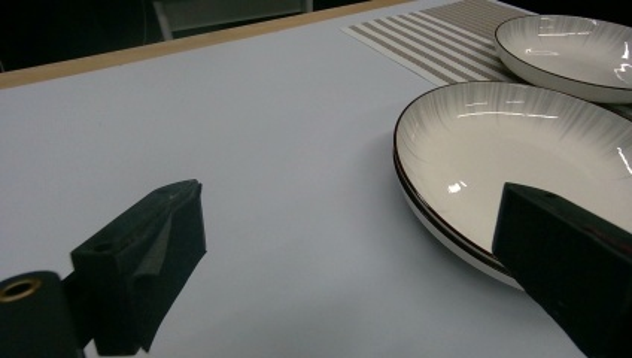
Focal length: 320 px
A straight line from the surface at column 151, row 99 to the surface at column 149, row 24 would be 1476 millimeters long.
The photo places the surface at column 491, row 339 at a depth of 165 millimeters.
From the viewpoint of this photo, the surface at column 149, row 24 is 1497 millimeters away.
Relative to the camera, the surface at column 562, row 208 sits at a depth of 76 millimeters.
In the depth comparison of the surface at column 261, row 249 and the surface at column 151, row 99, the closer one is the surface at column 261, row 249.
